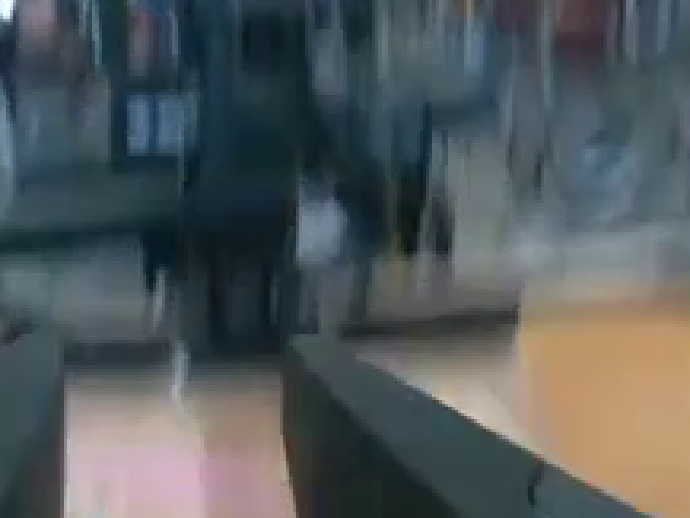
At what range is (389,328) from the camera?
2.539ft

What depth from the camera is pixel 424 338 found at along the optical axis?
77.6cm

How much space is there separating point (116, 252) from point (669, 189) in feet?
10.962

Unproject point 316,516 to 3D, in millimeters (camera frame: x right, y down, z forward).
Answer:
(-3, 23, 98)

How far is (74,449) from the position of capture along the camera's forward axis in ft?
2.093

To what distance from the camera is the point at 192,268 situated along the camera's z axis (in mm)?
762

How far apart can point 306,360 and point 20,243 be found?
100.8 centimetres

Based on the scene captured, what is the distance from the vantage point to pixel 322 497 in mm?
96

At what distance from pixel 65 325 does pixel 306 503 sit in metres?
0.726

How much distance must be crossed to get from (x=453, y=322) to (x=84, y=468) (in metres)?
0.298

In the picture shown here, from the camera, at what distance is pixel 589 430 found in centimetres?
46.6

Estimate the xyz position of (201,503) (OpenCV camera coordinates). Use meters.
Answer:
(-0.078, 0.131, 0.562)

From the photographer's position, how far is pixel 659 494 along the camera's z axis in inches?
18.60

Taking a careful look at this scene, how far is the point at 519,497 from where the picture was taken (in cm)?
7.6

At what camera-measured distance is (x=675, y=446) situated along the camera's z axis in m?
0.465

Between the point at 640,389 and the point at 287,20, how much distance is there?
303 mm

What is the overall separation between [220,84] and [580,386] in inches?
13.08

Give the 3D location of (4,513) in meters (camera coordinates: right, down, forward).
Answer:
(-0.023, 0.017, 0.067)
